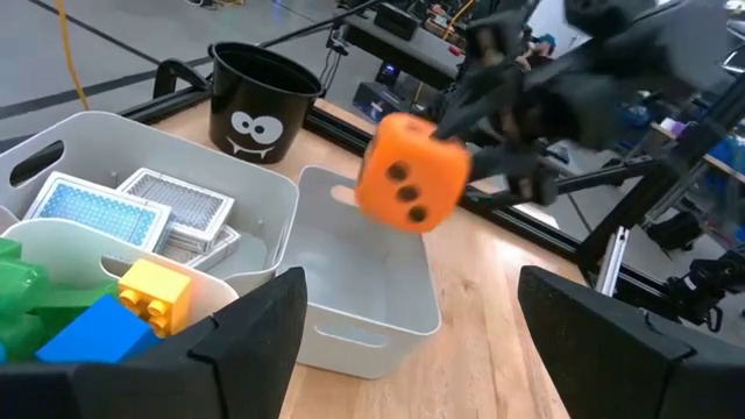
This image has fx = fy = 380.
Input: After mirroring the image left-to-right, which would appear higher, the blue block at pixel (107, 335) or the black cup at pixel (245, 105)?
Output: The black cup
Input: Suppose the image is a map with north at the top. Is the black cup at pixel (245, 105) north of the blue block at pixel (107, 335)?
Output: Yes
